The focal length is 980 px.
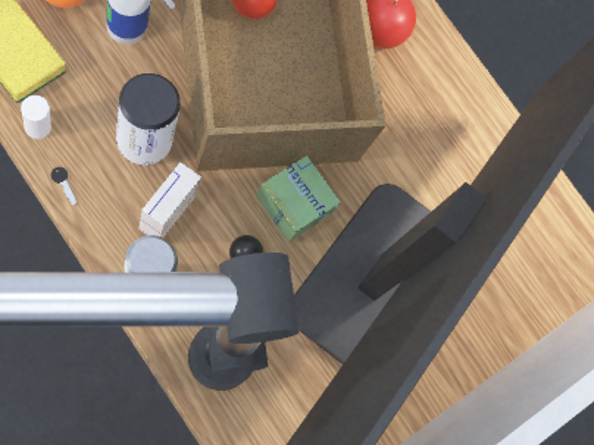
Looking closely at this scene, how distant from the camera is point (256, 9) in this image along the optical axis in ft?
3.884

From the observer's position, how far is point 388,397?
0.687 metres

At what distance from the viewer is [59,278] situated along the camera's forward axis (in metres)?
0.756

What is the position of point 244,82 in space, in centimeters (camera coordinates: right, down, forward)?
(-6.4, -17.2, 120.2)

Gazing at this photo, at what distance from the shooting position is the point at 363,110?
3.750ft

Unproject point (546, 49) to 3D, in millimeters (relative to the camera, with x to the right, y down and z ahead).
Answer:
(543, -378, 2157)

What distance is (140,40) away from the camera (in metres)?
1.192

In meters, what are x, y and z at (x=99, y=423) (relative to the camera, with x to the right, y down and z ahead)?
(-0.358, 0.364, 1.748)

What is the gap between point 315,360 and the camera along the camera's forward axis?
1126 mm

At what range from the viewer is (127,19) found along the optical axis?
3.698 ft

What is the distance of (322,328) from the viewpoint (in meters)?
1.128

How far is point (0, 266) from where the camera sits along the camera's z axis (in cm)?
178.9
